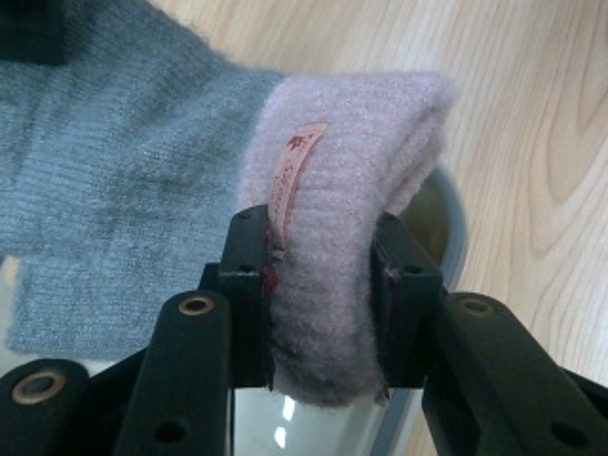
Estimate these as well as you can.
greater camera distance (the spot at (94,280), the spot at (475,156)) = The spot at (475,156).
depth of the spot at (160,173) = 12 centimeters.
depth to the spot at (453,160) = 23 centimeters.
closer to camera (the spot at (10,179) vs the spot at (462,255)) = The spot at (10,179).
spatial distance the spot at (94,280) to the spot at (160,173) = 3 centimeters.
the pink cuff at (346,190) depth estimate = 9 centimeters.
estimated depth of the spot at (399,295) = 7 centimeters.
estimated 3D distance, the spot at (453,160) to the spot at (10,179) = 21 centimeters.
